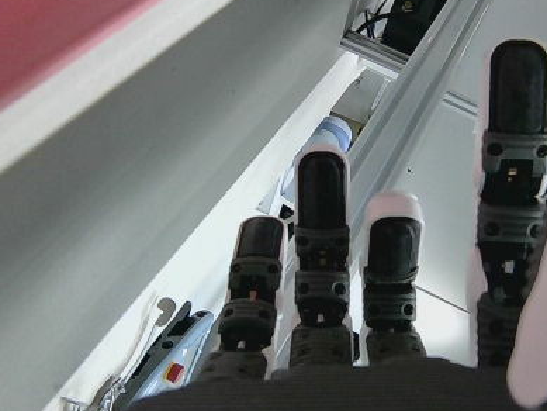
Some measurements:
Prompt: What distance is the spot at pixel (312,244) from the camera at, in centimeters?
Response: Around 21.0 centimetres.

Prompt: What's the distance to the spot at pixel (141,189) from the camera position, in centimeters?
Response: Around 48.2 centimetres.

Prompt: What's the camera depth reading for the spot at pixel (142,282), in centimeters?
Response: Around 59.1 centimetres.

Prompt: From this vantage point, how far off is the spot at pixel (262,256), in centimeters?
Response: Around 20.0 centimetres.

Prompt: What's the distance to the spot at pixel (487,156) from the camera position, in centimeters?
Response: Around 17.1 centimetres.

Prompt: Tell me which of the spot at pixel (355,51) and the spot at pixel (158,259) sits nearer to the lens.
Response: The spot at pixel (158,259).

